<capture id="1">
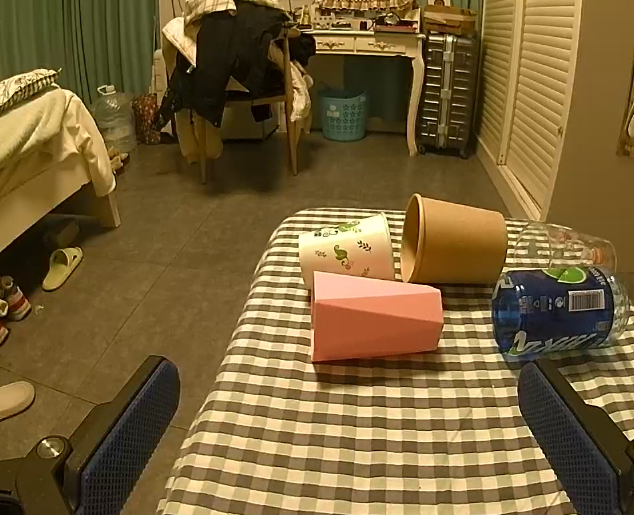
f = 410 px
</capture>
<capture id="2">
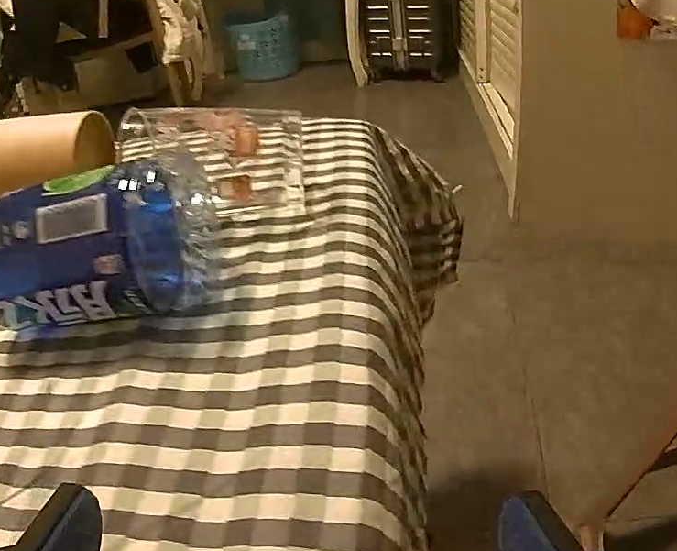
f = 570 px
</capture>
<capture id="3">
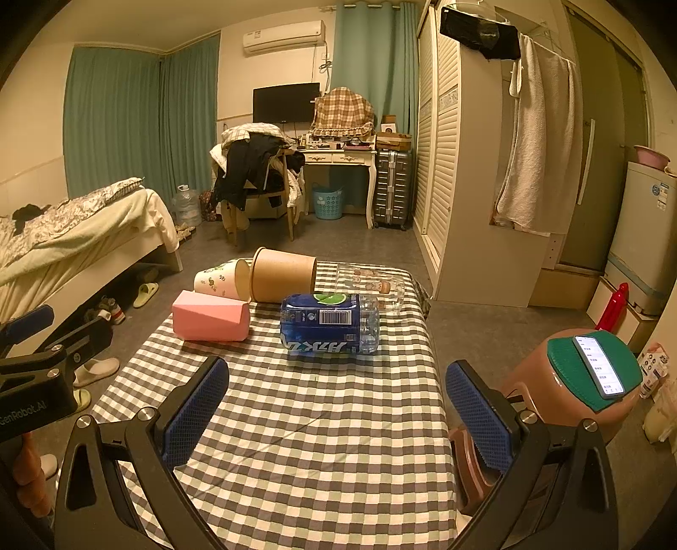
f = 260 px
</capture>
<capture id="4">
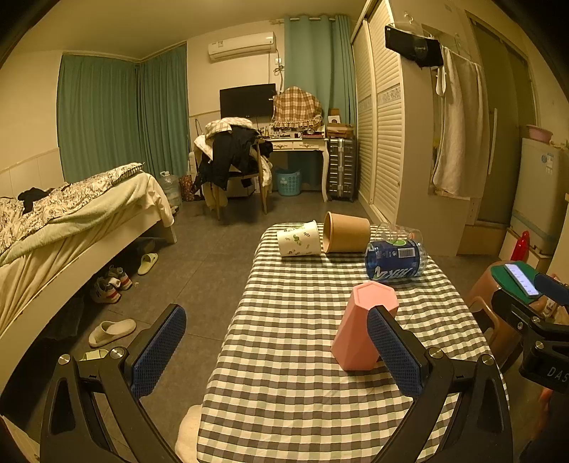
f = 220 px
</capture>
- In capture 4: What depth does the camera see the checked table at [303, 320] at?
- Depth: 30.1 centimetres.
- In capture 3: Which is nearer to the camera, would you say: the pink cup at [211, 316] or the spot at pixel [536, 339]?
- I'd say the pink cup at [211, 316].
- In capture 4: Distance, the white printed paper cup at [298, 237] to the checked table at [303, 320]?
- About 17.5 centimetres apart.
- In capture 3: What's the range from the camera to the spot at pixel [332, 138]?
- I'd estimate 217.3 centimetres.
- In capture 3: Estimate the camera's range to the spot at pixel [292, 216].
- 199.1 centimetres.
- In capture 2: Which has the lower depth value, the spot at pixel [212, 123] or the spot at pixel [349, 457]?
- I'd say the spot at pixel [349, 457].
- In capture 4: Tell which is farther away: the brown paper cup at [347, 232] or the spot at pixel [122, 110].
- The spot at pixel [122, 110], I'd say.
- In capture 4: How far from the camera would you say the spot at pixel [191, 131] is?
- Approximately 270.3 centimetres.
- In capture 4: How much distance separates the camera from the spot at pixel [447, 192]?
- 107.3 centimetres from the camera.
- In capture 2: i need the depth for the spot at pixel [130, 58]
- Looks like 213.7 centimetres.
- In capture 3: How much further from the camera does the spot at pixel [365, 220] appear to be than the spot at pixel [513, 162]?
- The gap is 167.3 centimetres.
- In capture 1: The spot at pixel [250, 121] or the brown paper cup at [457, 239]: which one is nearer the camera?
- That would be the brown paper cup at [457, 239].
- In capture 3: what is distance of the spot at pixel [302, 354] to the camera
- About 31.1 centimetres from the camera.
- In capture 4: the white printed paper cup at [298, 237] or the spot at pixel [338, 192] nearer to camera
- The white printed paper cup at [298, 237] sits closer.
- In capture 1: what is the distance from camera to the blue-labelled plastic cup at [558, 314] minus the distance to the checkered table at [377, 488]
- 5.3 centimetres, approximately.
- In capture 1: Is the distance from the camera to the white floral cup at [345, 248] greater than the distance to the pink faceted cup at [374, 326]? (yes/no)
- yes
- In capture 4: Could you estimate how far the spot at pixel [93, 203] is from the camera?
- 82.3 centimetres.
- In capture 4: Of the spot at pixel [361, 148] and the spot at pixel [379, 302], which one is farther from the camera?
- It's the spot at pixel [361, 148].
